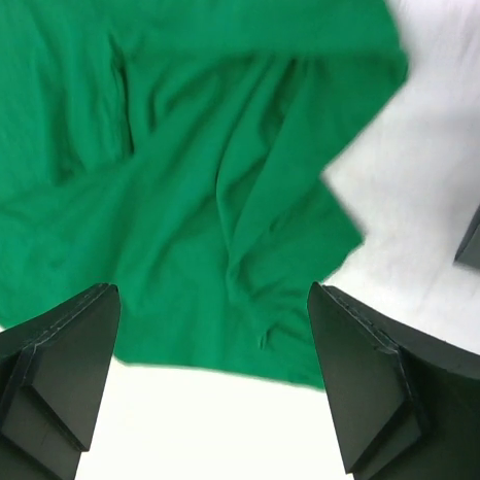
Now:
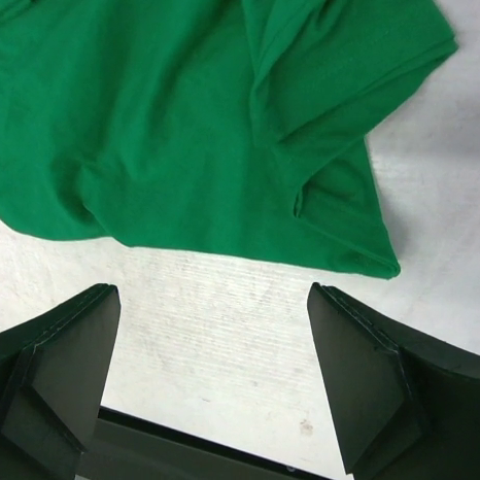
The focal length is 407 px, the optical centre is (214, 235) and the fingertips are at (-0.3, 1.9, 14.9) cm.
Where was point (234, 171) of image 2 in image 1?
[214, 312]
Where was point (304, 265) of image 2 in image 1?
[270, 377]
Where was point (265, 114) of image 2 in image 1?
[237, 284]
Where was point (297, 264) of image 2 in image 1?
[265, 376]
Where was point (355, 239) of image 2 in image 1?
[306, 364]
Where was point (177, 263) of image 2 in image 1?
[167, 374]
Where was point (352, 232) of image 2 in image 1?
[303, 360]
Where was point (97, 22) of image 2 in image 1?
[110, 208]
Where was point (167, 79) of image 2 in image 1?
[163, 249]
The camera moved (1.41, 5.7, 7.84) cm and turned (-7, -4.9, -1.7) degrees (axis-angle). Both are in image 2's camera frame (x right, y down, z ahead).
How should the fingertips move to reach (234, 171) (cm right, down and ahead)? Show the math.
Same point in image 1: (214, 312)
Lens distortion: small
With the camera's turn undone = (214, 312) rotated by (7, 4.9, 1.7) degrees = (247, 262)
Disparity in y = 262 − 171 = 91 px
Pixels from centre = 262 − 235 = 27 px
Depth = (focal length × move down − pixels from centre × move ahead) / disparity = (407 × 5.7 − 27 × 7.84) / 91 = (2319.9 − 211.68) / 91 = 2108.22 / 91 = 23.2 cm
Right of the camera = (x − centre x) × depth / focal length = (234 − 214) × 23.2 / 407 = 1.1 cm
Down from the camera = (y − centre y) × depth / focal length = (171 − 235) × 23.2 / 407 = -3.6 cm
Offset = (right, down, depth) − fingertips = (1.1, -3.6, 23.2) − (-0.3, 1.9, 14.9) = (1.4, -5.5, 8.3) cm
Between the fingers? no
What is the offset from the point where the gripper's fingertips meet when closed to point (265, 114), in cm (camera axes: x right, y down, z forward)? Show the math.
Same point in image 1: (237, 284)
Lens distortion: small
With the camera's turn undone = (237, 284) rotated by (7, 4.9, 1.7) degrees = (271, 235)
Disparity in y = 235 − 114 = 121 px
Pixels from centre = 235 − 235 = 0 px
Depth = (focal length × move down − pixels from centre × move ahead) / disparity = (407 × 5.7 − 0 × 7.84) / 121 = (2319.9 − 0) / 121 = 2319.9 / 121 = 19.2 cm
Right of the camera = (x − centre x) × depth / focal length = (265 − 214) × 19.2 / 407 = 2.4 cm
Down from the camera = (y − centre y) × depth / focal length = (114 − 235) × 19.2 / 407 = -5.7 cm
Offset = (right, down, depth) − fingertips = (2.4, -5.7, 19.2) − (-0.3, 1.9, 14.9) = (2.7, -7.6, 4.3) cm
Between the fingers? no
